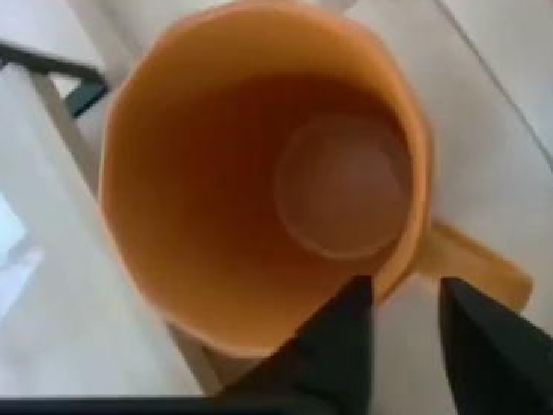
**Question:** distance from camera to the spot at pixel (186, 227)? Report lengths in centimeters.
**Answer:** Roughly 14.4 cm

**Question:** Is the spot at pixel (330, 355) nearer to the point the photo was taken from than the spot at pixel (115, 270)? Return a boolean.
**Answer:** True

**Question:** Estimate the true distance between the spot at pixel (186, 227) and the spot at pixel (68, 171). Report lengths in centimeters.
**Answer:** Roughly 8.7 cm

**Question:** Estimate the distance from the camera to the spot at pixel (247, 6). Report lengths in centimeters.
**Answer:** Roughly 10.9 cm

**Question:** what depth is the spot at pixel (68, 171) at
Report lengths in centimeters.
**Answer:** Roughly 20.8 cm

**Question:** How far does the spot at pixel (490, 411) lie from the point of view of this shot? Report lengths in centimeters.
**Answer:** Roughly 7.1 cm

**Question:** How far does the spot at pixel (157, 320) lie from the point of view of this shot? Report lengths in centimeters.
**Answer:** Roughly 19.4 cm

